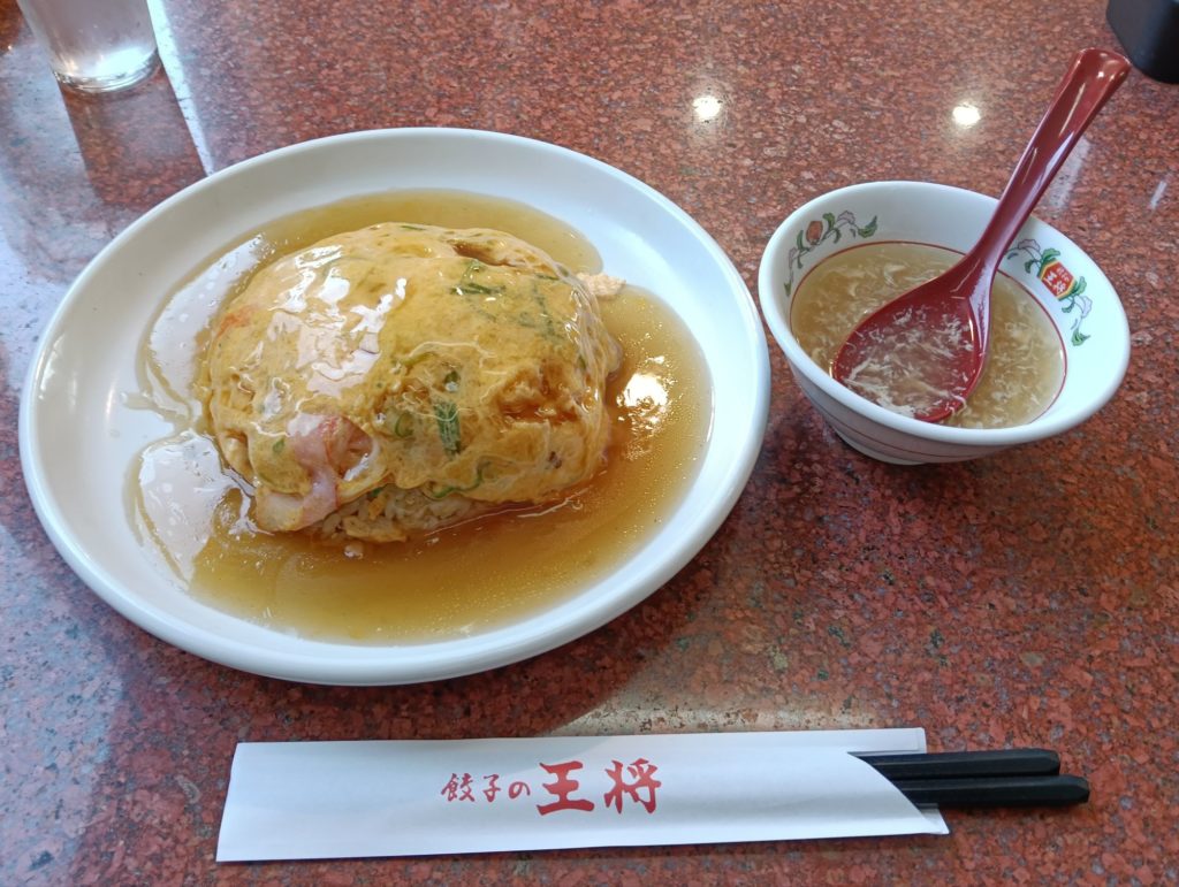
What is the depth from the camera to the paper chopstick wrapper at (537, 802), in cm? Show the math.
Opposite edges: (220, 834), (937, 811)
Physical span across the view ~ 19.3 cm
Span in the image = sqrt((937 - 220)**2 + (834 - 811)**2) = 717 px
Focal length ~ 920 px
Distance from the camera = focal length * physical span / span in the image = 920 * 19.3 / 717 = 24.8 cm
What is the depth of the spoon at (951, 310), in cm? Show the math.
Opposite edges: (1130, 65), (861, 395)
Physical span across the view ~ 14.7 cm
Span in the image = sqrt((1130 - 861)**2 + (395 - 65)**2) = 426 px
Distance from the camera = focal length * physical span / span in the image = 920 * 14.7 / 426 = 31.7 cm
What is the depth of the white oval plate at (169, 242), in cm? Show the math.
Opposite edges: (19, 400), (771, 395)
Physical span across the view ~ 26.0 cm
Span in the image = sqrt((771 - 19)**2 + (400 - 395)**2) = 752 px
Distance from the camera = focal length * physical span / span in the image = 920 * 26.0 / 752 = 31.8 cm
